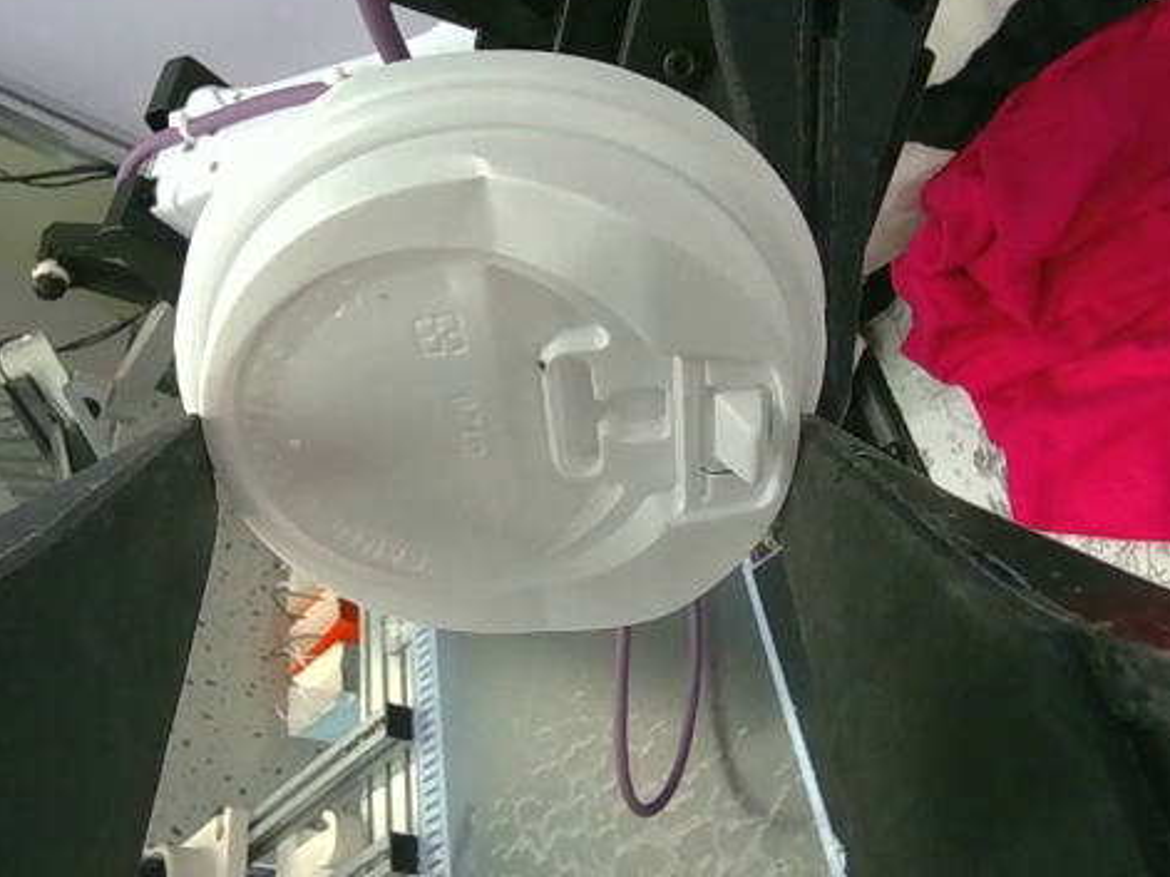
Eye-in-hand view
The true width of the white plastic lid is 0.08 m.
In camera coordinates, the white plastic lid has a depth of 0.13 m.
